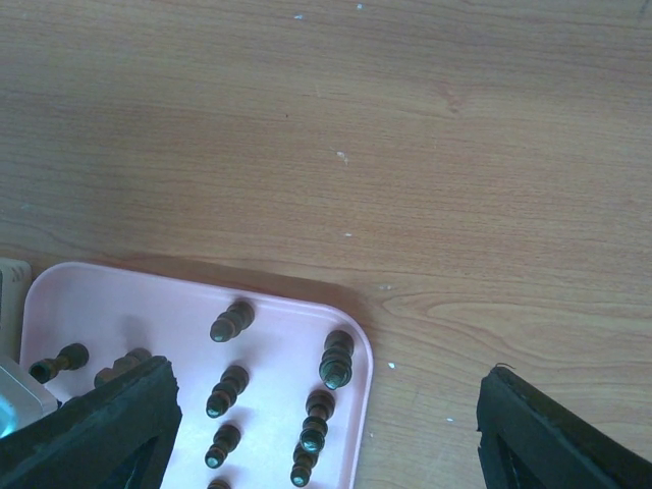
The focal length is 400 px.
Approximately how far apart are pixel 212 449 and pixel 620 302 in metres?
0.249

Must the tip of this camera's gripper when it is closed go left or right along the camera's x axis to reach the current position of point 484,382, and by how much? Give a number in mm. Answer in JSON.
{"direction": "right", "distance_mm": 36}

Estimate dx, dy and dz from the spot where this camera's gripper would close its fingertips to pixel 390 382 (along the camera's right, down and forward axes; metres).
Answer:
(0.038, 0.051, 0.147)

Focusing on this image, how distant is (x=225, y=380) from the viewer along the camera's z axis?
23.6 cm

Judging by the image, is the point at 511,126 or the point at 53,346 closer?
the point at 511,126

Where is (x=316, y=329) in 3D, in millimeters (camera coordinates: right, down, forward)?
(-6, 52, 241)

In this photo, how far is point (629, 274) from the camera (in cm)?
22.3

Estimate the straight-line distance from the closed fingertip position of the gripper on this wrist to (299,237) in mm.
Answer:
152

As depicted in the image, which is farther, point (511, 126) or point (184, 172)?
point (184, 172)

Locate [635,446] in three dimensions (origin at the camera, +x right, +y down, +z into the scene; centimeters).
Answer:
(17.9, 11.7, 22.9)

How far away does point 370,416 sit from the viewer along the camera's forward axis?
0.803 ft

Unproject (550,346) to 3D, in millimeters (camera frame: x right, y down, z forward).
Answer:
(130, 60, 230)

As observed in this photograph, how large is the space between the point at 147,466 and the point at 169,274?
184 mm

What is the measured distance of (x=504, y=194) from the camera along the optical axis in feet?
0.745

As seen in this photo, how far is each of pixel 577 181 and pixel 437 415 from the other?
158 millimetres

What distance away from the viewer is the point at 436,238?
0.233 meters

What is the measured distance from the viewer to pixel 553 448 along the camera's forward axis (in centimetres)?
6.3

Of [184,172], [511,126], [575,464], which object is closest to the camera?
[575,464]

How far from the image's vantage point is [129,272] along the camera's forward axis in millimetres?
244

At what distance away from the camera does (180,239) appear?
0.250 m

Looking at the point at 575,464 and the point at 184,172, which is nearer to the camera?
the point at 575,464

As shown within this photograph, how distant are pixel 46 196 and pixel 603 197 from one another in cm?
33.9

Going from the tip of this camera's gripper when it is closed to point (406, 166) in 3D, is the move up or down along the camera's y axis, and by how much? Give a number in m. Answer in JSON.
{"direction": "up", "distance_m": 0.079}

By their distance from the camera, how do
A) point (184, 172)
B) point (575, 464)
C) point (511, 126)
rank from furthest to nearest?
point (184, 172) → point (511, 126) → point (575, 464)

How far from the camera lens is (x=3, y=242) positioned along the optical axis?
263 millimetres

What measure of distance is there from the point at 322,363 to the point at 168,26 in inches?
8.55

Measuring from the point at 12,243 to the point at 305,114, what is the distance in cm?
21.2
